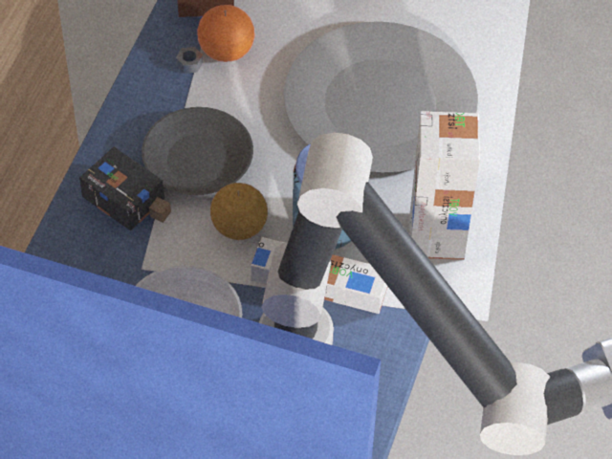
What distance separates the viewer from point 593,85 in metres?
3.388

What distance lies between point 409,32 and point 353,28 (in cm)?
7.9

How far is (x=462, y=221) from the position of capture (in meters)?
2.210

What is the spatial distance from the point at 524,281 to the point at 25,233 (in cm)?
89.0

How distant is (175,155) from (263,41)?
23.4 centimetres

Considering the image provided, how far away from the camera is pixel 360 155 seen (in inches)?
75.22

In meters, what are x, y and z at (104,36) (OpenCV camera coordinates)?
(-0.390, -0.373, 3.442)

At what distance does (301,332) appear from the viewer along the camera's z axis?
214.1 centimetres

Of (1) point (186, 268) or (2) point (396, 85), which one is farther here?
(2) point (396, 85)

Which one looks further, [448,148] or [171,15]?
[171,15]

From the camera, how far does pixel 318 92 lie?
95.59 inches

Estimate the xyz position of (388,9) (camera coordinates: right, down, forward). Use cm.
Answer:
(11.7, -31.3, 252.6)

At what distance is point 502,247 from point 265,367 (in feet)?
4.825

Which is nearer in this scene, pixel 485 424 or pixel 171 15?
pixel 485 424

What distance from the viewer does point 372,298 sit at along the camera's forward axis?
220.8 centimetres

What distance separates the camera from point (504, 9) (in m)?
2.529

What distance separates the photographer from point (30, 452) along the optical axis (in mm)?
2107

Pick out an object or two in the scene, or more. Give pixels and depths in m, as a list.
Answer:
- box [121, 187]: 2.284 m
- plate [198, 150]: 2.371 m
